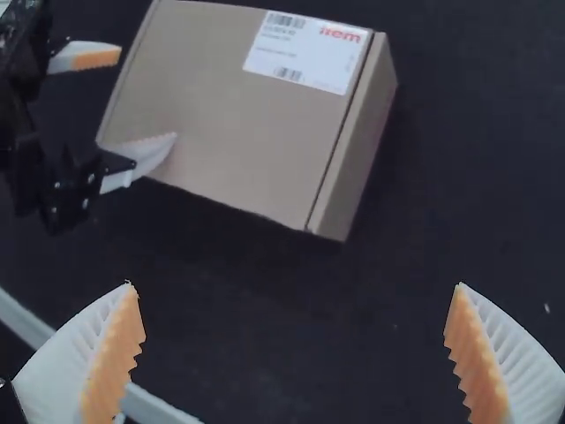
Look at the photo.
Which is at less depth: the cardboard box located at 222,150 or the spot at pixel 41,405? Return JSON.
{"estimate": "spot at pixel 41,405"}

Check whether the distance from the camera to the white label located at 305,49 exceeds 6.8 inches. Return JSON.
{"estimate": true}

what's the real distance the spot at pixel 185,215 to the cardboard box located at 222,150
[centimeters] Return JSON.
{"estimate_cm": 12.0}

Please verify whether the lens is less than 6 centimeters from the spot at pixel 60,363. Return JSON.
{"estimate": false}

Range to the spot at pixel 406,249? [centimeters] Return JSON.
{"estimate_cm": 33.8}

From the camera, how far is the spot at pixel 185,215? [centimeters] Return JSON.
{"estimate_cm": 39.2}

